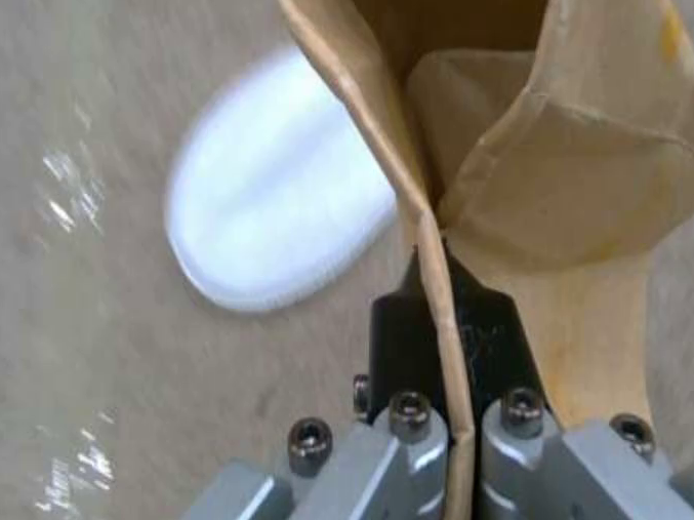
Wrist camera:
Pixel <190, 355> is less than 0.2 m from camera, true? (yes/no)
No
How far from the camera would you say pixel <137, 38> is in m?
Approximately 0.344 m
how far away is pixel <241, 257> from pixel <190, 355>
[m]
Approximately 0.049 m
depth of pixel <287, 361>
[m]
Approximately 0.274 m
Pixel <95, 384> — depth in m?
Approximately 0.288 m
